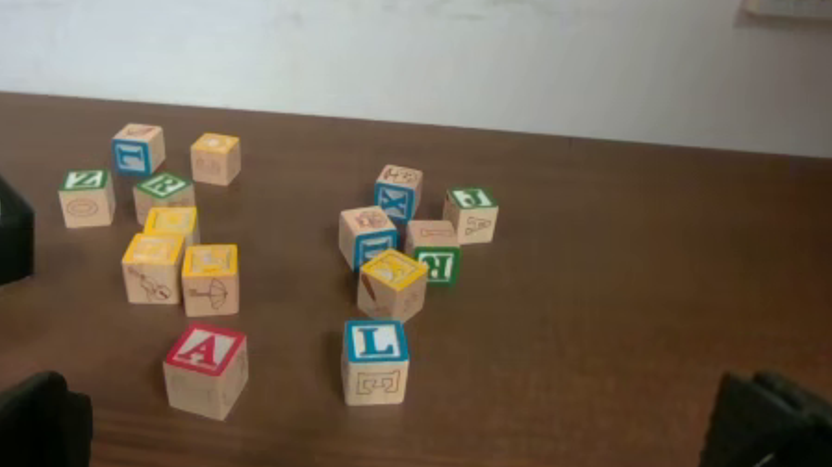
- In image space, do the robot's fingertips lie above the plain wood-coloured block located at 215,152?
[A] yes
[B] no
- B
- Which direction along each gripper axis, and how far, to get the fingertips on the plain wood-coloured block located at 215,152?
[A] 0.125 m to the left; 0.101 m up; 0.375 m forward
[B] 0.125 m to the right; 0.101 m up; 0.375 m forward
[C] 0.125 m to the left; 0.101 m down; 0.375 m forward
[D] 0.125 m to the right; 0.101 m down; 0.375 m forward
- C
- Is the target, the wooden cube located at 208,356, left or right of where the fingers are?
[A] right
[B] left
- B
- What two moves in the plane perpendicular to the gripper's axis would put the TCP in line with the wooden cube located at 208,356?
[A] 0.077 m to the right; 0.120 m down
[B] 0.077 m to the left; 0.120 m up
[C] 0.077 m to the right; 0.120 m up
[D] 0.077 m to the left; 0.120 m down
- D
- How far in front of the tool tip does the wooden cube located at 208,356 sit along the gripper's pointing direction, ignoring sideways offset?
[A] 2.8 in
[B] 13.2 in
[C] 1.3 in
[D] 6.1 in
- D
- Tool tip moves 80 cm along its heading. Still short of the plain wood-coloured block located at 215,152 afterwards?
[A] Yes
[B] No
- B
